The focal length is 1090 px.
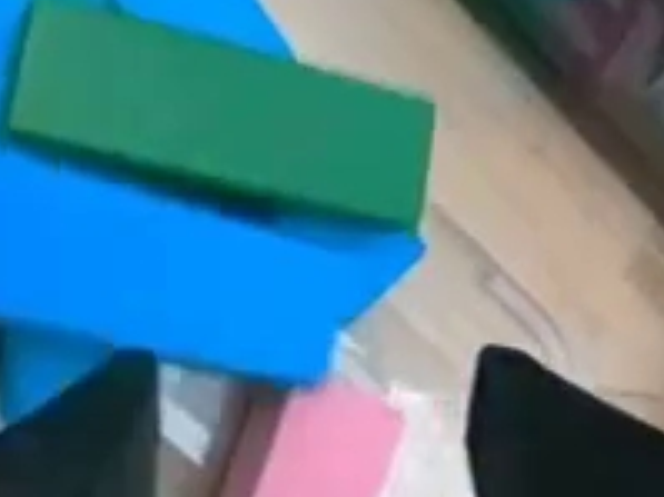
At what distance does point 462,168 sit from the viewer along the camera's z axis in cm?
23.6

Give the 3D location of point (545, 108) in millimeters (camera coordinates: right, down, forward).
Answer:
(47, -32, 247)

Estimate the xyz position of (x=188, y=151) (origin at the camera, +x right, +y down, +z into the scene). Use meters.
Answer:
(-0.024, -0.016, 0.174)

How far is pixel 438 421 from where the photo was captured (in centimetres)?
23.0

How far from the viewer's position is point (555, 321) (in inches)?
9.61

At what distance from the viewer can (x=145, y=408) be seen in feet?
0.29

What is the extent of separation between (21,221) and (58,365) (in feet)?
0.09

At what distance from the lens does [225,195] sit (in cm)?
18.6

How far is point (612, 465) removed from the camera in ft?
0.27

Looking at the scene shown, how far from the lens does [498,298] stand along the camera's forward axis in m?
0.24

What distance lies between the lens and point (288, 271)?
0.18 metres

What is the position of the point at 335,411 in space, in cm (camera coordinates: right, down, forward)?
(0.0, 3.0, 20.2)

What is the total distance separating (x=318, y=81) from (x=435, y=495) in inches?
3.67

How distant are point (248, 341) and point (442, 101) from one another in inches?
3.20

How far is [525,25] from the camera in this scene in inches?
9.18
